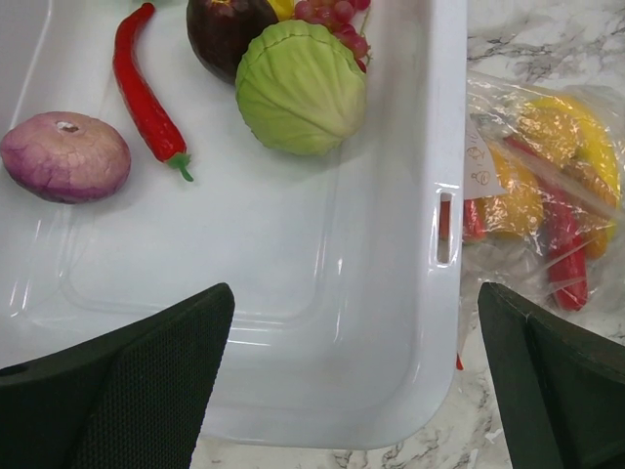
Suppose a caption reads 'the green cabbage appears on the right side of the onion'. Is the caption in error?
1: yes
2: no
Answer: 2: no
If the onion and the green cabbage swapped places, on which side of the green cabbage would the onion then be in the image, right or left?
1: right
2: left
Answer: 1: right
